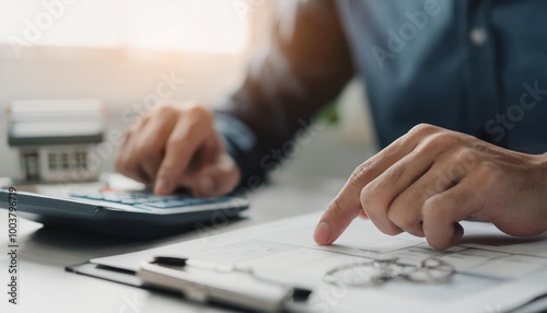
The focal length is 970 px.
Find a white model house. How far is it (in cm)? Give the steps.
Pixel: (57, 138)
Opposite edges: (8, 134), (101, 141)
Apparent span = sqrt((101 - 8)**2 + (141 - 134)**2) = 93 px
Actual span ~ 8.5 cm
Distance from the camera = focal length * actual span / apparent span = 970 * 8.5 / 93 = 88.7 cm
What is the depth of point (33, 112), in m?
0.89
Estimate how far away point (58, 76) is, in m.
1.14
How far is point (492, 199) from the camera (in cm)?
61.9
